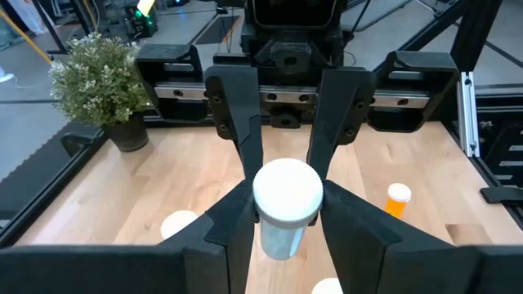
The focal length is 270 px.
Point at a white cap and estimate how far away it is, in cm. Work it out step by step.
Location: (288, 186)
Endpoints: (288, 158), (288, 228)
Size in the image = 228 − 158 = 70 px
Actual size ≈ 2.6 cm
Depth = focal length × actual size / size in the image = 270 × 2.6 / 70 = 10.0 cm
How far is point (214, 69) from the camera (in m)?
0.141
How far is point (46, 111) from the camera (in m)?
2.588
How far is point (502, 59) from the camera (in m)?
2.453
